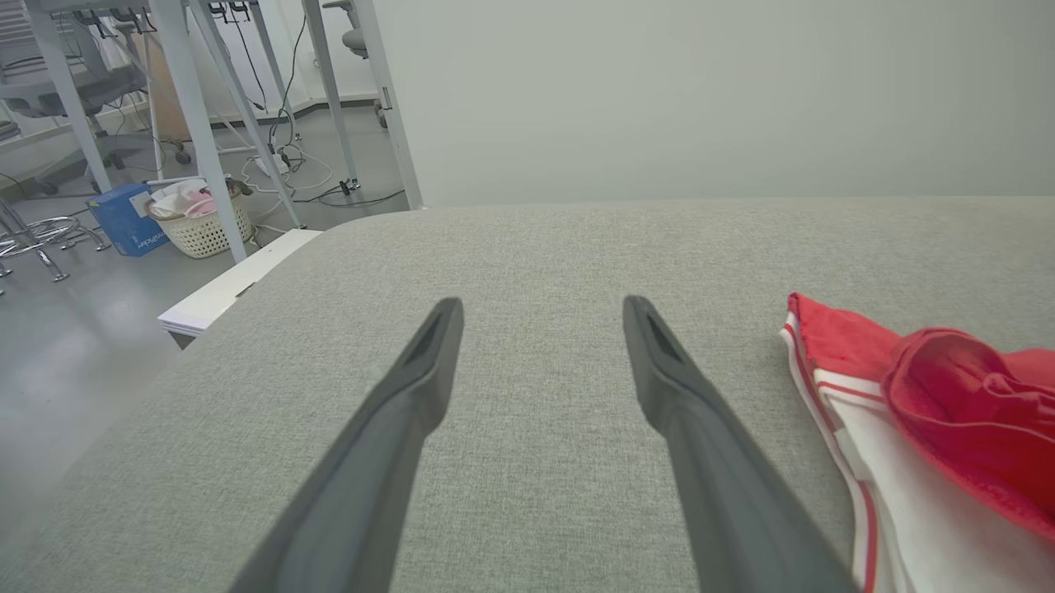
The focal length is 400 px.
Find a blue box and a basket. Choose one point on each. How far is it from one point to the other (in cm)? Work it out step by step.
Blue box: pixel (137, 235), depth ≈ 131.4 cm
Basket: pixel (195, 233), depth ≈ 120.2 cm
Gap in the image plane ≈ 31.3 cm
Depth gap = 131.4 - 120.2 = 11.2 cm
Straight-line distance = sqrt(gap in the image plane^2 + depth gap^2) = sqrt(31.3^2 + 11.2^2) = 33.2 cm
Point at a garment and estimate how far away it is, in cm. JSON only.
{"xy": [940, 542], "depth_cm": 14.8}
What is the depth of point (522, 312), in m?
0.293
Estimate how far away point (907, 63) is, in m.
0.510
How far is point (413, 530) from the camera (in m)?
0.187
